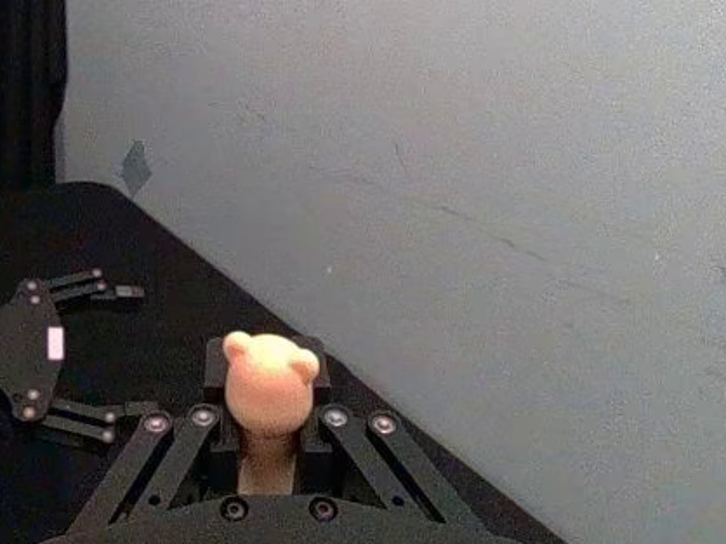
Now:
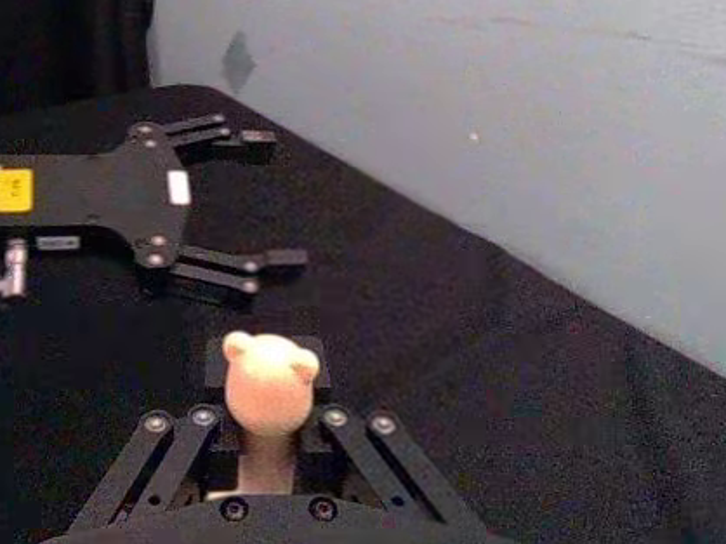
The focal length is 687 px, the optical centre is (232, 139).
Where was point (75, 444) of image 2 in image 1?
out of view
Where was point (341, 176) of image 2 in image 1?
[218, 291]
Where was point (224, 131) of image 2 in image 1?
[101, 286]
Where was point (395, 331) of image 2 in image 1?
hidden
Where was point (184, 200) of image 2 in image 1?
[59, 356]
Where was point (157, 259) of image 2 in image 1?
[30, 412]
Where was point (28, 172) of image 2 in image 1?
out of view
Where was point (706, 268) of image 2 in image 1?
[496, 403]
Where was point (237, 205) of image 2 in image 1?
[121, 319]
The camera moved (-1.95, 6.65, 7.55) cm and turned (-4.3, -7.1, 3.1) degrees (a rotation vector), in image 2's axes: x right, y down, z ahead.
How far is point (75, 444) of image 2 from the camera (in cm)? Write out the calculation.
Match in image 1: out of view, so can't triangulate
Depth by eye: about 34.7 cm
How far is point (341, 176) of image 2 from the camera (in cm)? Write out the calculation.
Match in image 1: (218, 291)
Lens distortion: small
Without the rotation = (218, 291) rotated by (4.3, 7.1, -3.1) degrees = (310, 237)
Disparity in y = 237 - 176 = 61 px
Pixels from centre = 237 - 139 = 98 px
Depth = (focal length * move down - pixels from centre * move ahead) / disparity = (687 * 6.65 - 98 * 7.55) / 61 = (4568.55 - 739.9) / 61 = 3828.65 / 61 = 62.8 cm
